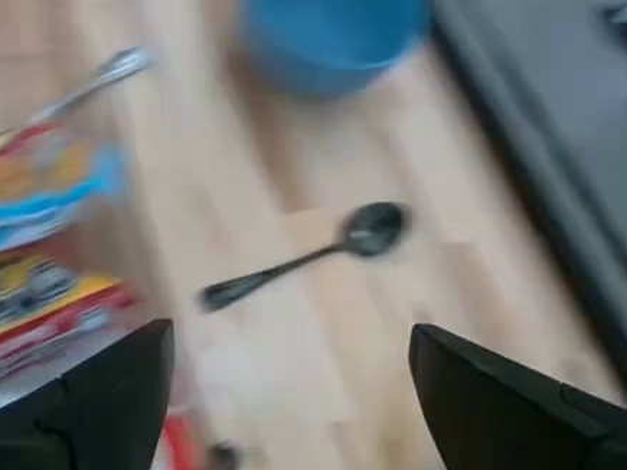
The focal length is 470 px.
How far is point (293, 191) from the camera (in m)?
0.361
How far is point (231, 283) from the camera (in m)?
0.320
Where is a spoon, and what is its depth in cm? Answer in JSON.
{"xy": [374, 228], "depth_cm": 34.5}
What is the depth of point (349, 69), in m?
0.325
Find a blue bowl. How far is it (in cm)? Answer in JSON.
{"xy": [323, 43], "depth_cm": 41.5}
